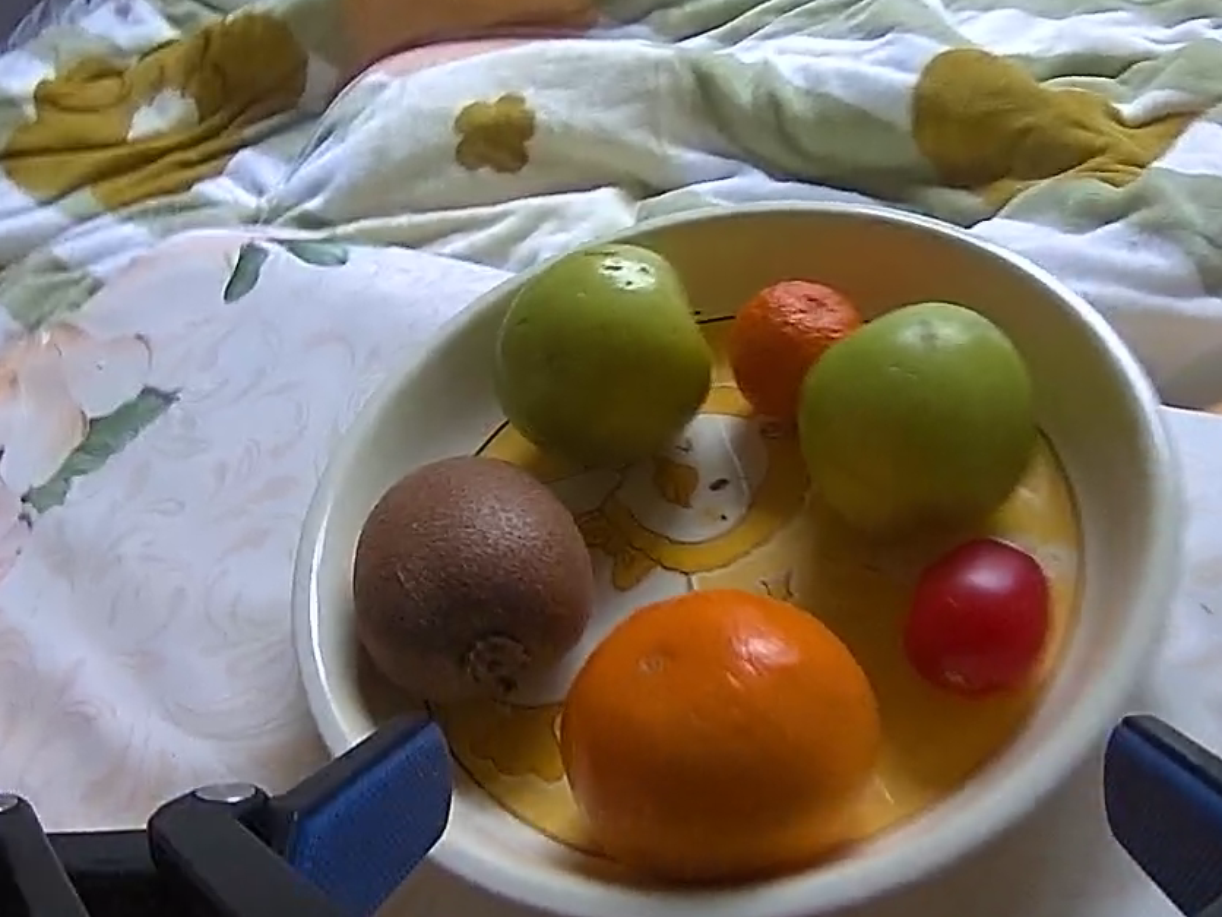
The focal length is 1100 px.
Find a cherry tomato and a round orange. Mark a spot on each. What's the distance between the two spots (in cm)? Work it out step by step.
Cherry tomato: pixel (977, 610), depth ≈ 20.6 cm
Round orange: pixel (718, 730), depth ≈ 17.5 cm
Offset across the image ≈ 5.1 cm
Depth offset = 20.6 - 17.5 = 3.1 cm
Total distance = √(offset across the image² + depth offset²) = √(5.1² + 3.1²) = 6.0 cm
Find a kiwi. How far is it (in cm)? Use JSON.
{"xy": [474, 565], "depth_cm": 21.2}
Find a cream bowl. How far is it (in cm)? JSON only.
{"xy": [1099, 413], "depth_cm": 23.4}
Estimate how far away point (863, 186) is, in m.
0.655
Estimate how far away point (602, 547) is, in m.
0.259
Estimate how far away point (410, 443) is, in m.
0.268
